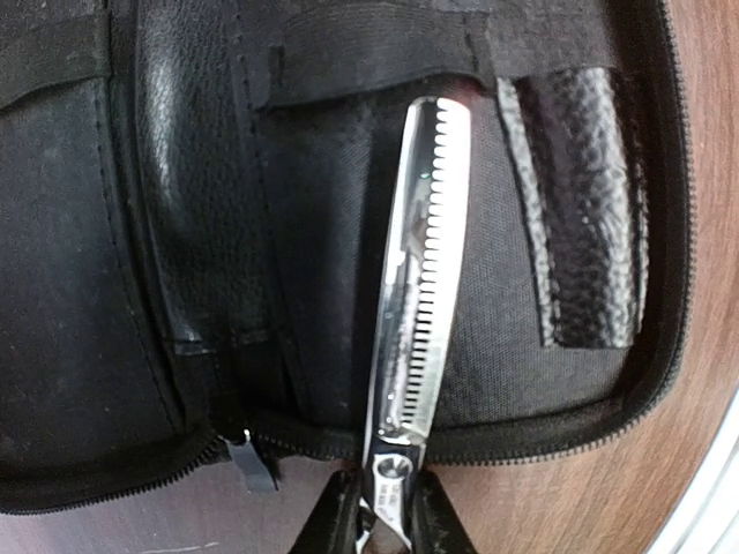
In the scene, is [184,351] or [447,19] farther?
[184,351]

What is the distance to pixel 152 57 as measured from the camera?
6.6 centimetres

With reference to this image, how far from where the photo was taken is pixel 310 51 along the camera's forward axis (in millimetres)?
61

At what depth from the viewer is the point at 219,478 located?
10.3 centimetres

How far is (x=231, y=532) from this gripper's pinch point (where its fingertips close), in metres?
0.063

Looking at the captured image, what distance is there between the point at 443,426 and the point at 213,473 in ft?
0.240

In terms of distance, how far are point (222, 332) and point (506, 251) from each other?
61mm

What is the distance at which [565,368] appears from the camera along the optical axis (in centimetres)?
7.5

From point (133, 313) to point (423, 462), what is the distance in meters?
0.075

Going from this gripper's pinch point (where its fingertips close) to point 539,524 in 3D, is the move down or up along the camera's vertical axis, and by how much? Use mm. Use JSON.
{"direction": "down", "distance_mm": 21}

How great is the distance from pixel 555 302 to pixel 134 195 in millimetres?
92

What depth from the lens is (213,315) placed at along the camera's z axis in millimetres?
79

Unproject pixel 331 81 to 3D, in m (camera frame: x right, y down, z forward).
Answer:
(-0.008, -0.036, 0.061)

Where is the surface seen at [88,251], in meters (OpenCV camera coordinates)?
(-0.069, -0.009, 0.074)

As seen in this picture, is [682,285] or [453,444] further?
[453,444]

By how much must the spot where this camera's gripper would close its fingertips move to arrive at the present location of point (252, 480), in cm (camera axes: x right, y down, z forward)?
(-3.6, 0.0, 0.1)

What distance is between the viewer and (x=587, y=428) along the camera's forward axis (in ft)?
0.240

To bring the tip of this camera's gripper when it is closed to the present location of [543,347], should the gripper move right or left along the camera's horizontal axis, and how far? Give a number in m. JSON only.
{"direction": "right", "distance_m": 0.033}

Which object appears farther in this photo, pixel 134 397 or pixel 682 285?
pixel 134 397

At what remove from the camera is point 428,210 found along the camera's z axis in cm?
6.7

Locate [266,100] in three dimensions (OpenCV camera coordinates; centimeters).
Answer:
(-2.2, -3.7, 6.8)

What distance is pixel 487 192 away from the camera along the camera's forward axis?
2.73 inches

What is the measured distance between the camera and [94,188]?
7.1cm

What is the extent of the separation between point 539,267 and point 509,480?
6.3 centimetres

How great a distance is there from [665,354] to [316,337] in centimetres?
7.4
